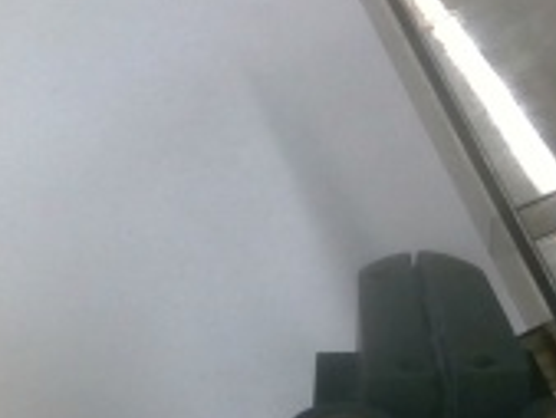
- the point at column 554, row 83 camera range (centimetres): 21
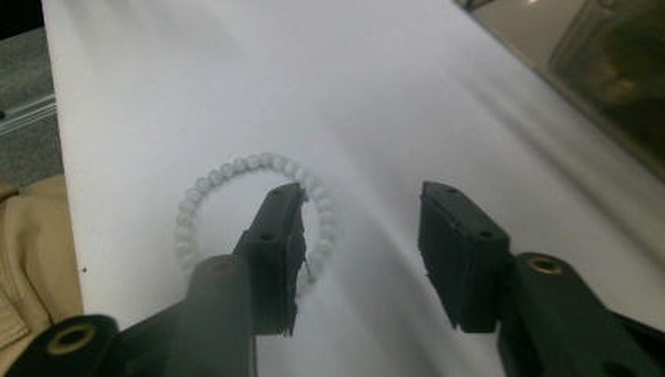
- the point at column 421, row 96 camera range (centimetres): 16
